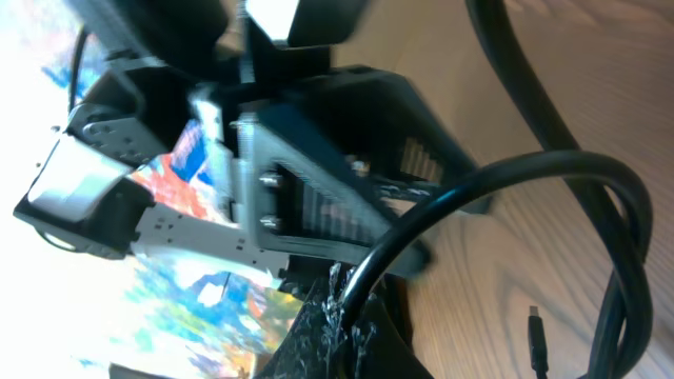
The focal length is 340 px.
1. Give me the depth of the plug at pixel (537,339).
Options: 17.1 centimeters | 25.6 centimeters | 7.7 centimeters | 11.5 centimeters
25.6 centimeters
2. What's the z-distance of the point at (25,315) from the camera?
Options: 205.3 centimeters | 137.5 centimeters
137.5 centimeters
3. Could you tell me how far apart the point at (43,72) and the plug at pixel (537,339) really are?
Options: 29.5 centimeters | 115.3 centimeters | 58.4 centimeters | 15.0 centimeters
115.3 centimeters
4. closer to camera: the point at (217,58) or the point at (388,335)?
Options: the point at (388,335) | the point at (217,58)
the point at (388,335)
